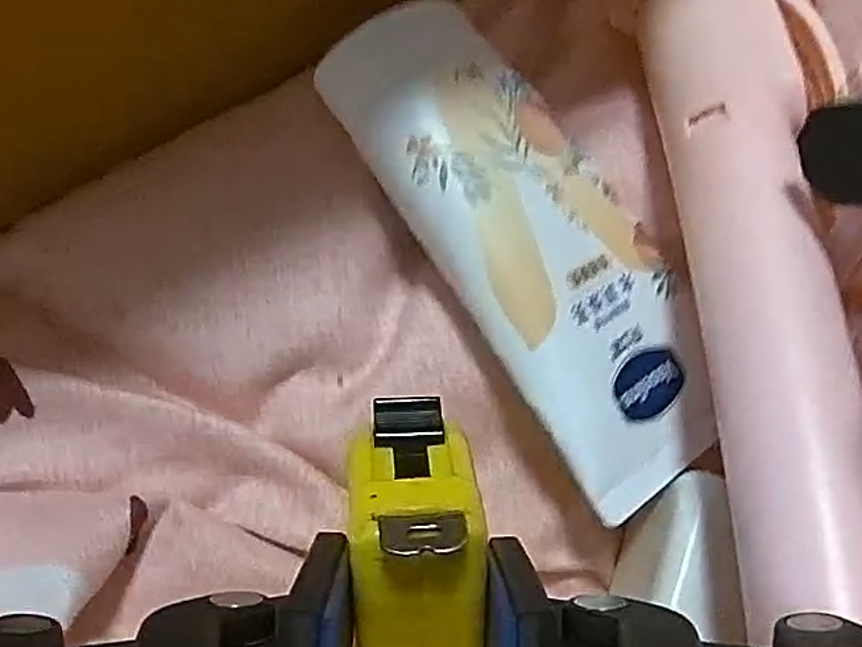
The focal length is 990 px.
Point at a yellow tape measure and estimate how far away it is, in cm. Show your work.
Pixel: (415, 568)
Edge pixels: (351, 567), (485, 567)
Size in the image = 485 - 351 = 134 px
Real size ≈ 1.8 cm
Distance = focal length × real size / size in the image = 990 × 1.8 / 134 = 13.3 cm
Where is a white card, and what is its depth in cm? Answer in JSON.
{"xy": [663, 554], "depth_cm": 17.6}
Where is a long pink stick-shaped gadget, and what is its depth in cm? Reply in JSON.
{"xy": [763, 302], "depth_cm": 17.0}
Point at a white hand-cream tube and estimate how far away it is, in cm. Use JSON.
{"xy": [526, 251], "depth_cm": 19.5}
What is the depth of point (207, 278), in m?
0.21
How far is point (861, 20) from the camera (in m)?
0.20
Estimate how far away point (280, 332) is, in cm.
20.8
